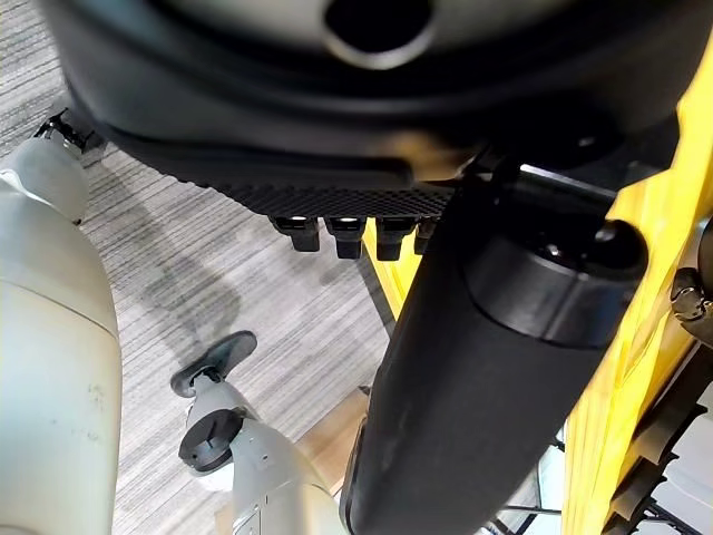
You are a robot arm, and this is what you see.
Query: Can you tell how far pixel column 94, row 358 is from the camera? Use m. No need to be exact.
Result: 0.16m.
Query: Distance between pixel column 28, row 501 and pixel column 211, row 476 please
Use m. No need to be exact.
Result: 0.34m.
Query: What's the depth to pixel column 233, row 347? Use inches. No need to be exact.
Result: 27in.
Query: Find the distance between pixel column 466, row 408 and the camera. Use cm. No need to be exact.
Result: 6cm.
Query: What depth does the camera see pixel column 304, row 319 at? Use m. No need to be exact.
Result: 0.77m.
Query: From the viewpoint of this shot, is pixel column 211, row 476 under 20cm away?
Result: No.
